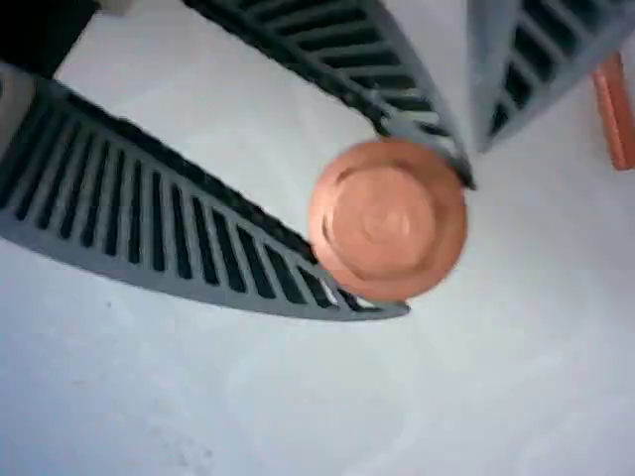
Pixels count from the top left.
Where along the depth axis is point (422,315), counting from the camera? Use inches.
11.7 inches
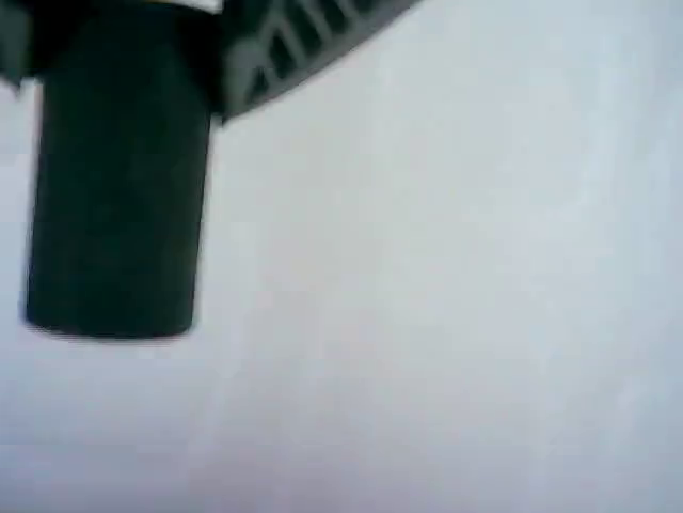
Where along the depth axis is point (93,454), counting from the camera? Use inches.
9.5 inches
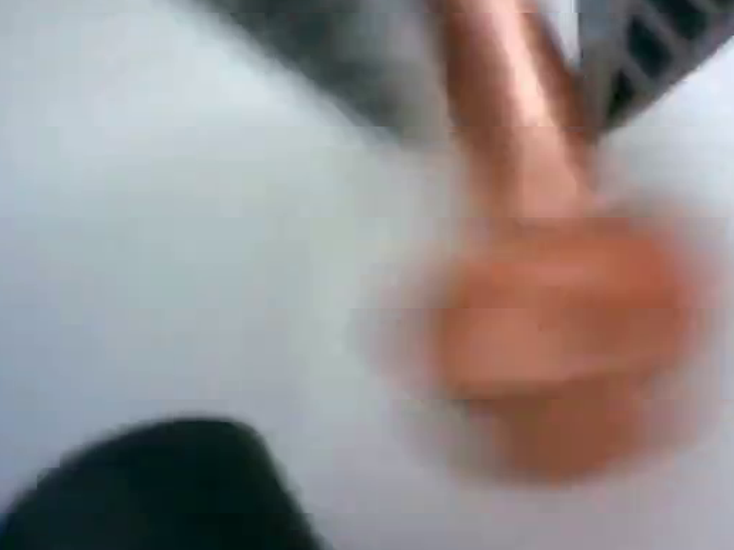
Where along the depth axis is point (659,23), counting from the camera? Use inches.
2.7 inches
